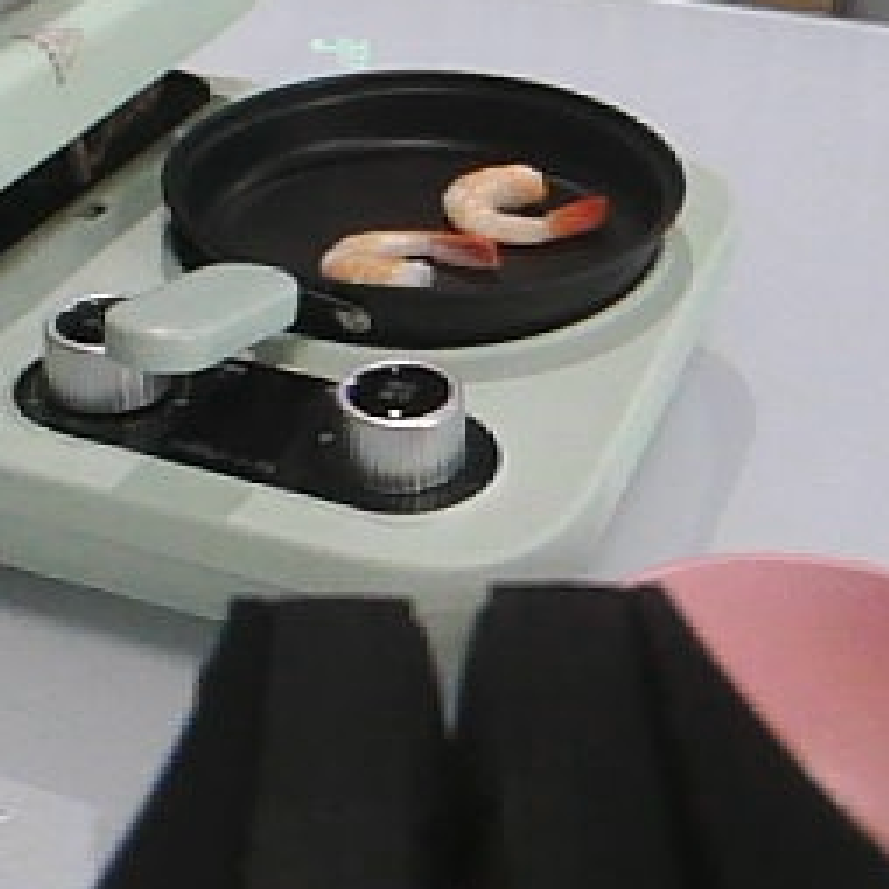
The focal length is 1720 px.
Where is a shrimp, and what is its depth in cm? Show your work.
Position in the image: (477, 201)
Edges: (446, 204), (607, 204)
Span in pixels = 607 - 446 = 161 px
Actual span: about 5.2 cm
Distance = focal length * actual span / span in pixels = 1720 * 5.2 / 161 = 55.6 cm
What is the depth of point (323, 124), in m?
0.599
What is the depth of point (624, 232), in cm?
54.1
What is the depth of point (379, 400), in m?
0.421
